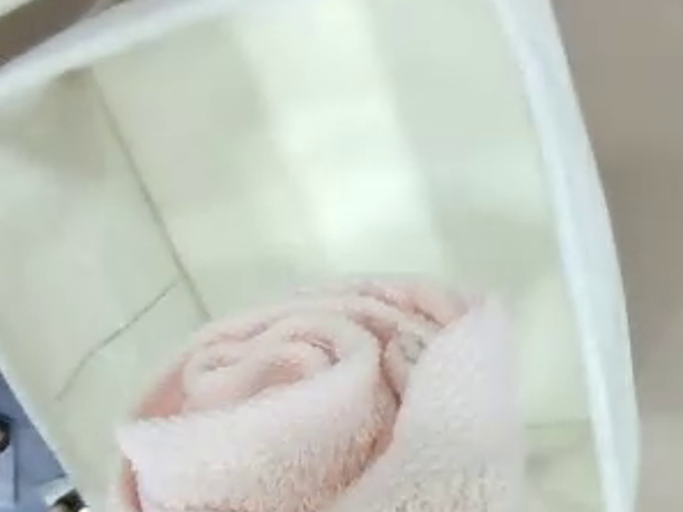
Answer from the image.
- Relative to the camera, is pixel (x=366, y=462) farther off than pixel (x=456, y=166)? Answer yes or no.
- No
- Farther one, pixel (x=26, y=464) or pixel (x=472, y=439)?
- Pixel (x=26, y=464)
- From where the camera stands, is pixel (x=304, y=425) or pixel (x=51, y=357) closer?
- Pixel (x=304, y=425)
- i need the depth for pixel (x=438, y=214)
No need to be exact.
- 382 mm
- If you measured straight from pixel (x=366, y=462) to pixel (x=304, y=425) with a ruler, what would you get? No need to be exact.
- 10 mm
